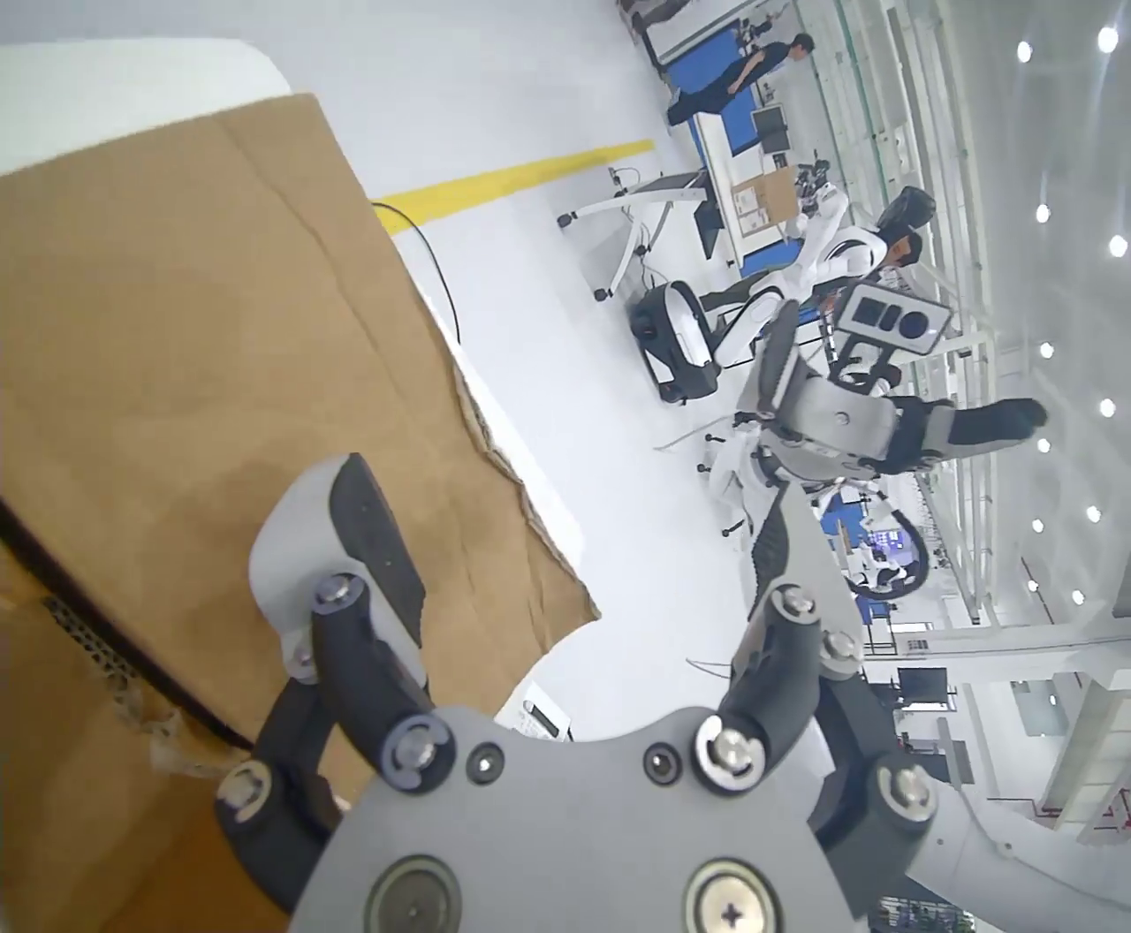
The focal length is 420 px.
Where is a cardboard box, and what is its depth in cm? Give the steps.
Location: (763, 199)
Endpoints: (760, 175), (775, 224)
Size in the image = √((775 - 760)² + (224 - 175)²) = 51 px
Physical size ≈ 23.3 cm
Distance = focal length · physical size / size in the image = 420 · 23.3 / 51 = 191.9 cm
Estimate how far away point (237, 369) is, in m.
0.116
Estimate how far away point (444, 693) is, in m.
0.163
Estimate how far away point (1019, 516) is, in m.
4.927
